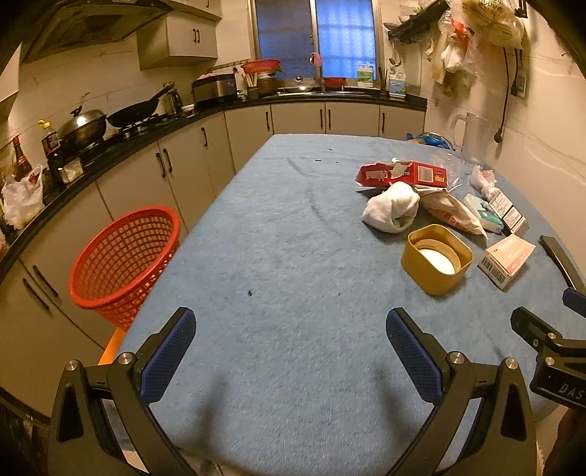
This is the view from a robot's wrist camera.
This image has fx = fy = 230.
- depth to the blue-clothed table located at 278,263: 22.3 cm
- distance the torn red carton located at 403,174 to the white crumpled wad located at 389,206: 5.1 cm
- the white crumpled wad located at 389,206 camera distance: 21.6 cm
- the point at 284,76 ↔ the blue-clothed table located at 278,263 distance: 210.6 cm
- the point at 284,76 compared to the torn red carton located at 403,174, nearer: The torn red carton located at 403,174
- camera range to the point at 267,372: 14.0 cm
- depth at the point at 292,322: 17.1 cm
